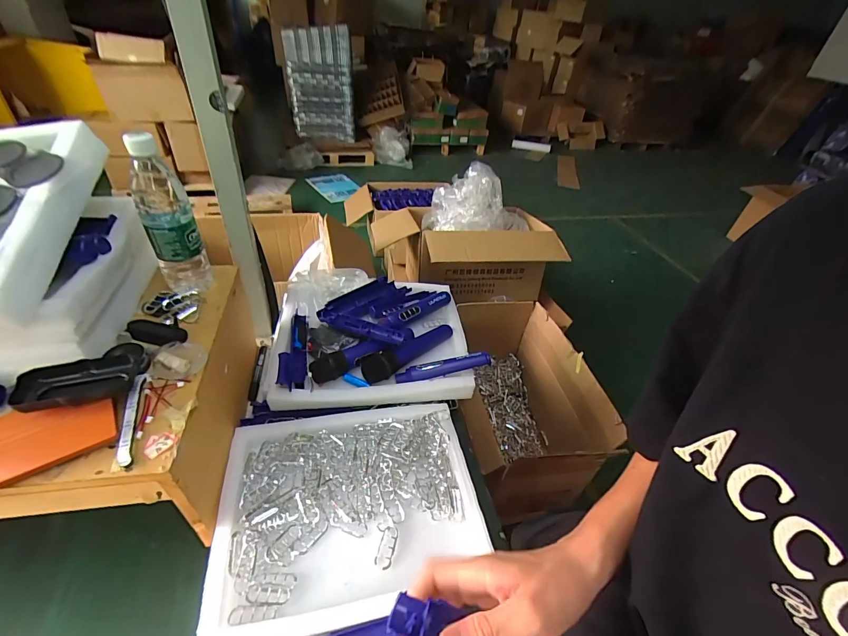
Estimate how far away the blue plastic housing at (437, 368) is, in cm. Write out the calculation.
Edges: (395, 378), (492, 358)
Actual size ~ 17.7 cm
Size in pixels = sqrt((492 - 395)**2 + (378 - 358)**2) = 99 px
Focal length ~ 380 px
Distance from the camera = focal length * actual size / size in pixels = 380 * 17.7 / 99 = 67.9 cm
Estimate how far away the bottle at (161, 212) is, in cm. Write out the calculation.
Edges: (134, 132), (196, 292)
Actual size ~ 24.4 cm
Size in pixels = sqrt((196 - 134)**2 + (292 - 132)**2) = 172 px
Distance from the camera = focal length * actual size / size in pixels = 380 * 24.4 / 172 = 53.9 cm
